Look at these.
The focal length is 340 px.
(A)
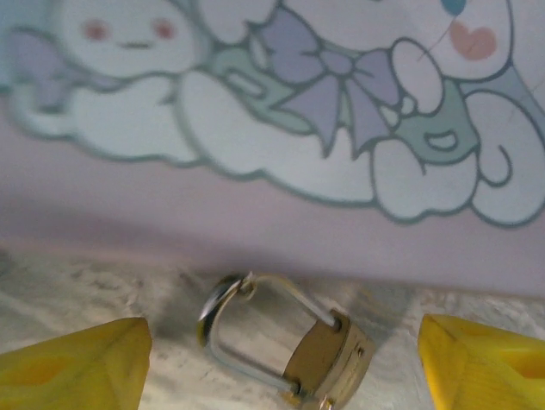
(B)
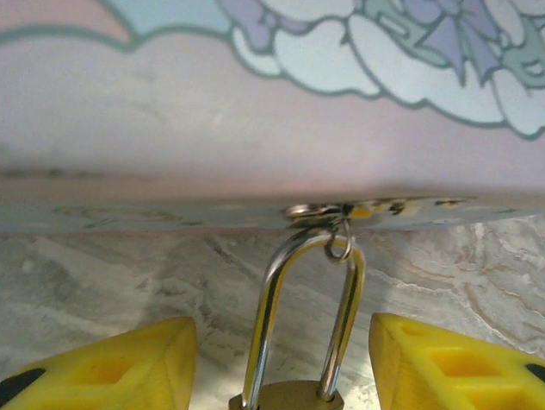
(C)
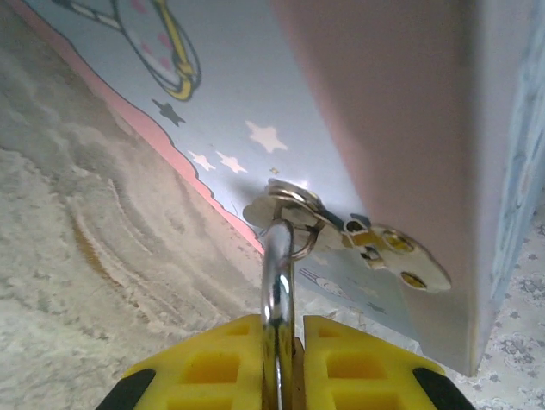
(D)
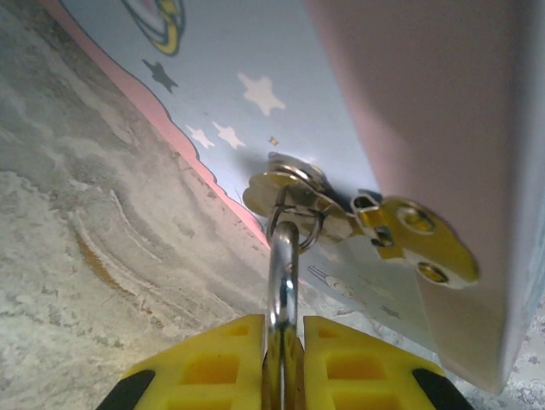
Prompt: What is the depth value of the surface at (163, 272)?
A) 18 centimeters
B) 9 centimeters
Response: B

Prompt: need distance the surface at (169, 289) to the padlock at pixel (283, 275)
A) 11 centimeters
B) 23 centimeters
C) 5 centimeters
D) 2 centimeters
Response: C

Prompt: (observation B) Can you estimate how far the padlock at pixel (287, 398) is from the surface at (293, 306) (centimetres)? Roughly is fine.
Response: 3 centimeters.

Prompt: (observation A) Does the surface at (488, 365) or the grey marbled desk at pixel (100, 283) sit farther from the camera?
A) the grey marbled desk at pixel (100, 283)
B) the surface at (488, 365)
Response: A

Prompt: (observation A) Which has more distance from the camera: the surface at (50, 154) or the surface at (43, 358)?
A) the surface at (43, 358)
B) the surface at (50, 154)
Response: A

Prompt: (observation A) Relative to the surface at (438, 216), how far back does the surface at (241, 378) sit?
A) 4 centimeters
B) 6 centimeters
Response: B

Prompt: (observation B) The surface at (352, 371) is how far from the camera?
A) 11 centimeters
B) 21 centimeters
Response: A

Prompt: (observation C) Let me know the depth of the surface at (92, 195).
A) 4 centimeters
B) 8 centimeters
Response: B

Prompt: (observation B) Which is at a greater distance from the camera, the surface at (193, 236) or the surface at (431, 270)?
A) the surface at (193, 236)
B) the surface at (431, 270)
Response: B

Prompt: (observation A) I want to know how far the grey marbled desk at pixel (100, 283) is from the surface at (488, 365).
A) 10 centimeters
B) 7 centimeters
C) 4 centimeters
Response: A

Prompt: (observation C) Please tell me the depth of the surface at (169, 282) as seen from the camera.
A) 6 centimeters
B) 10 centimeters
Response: B

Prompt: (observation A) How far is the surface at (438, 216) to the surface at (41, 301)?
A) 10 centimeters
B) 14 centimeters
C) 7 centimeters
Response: A

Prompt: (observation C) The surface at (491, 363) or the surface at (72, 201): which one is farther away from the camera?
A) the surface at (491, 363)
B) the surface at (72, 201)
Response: A

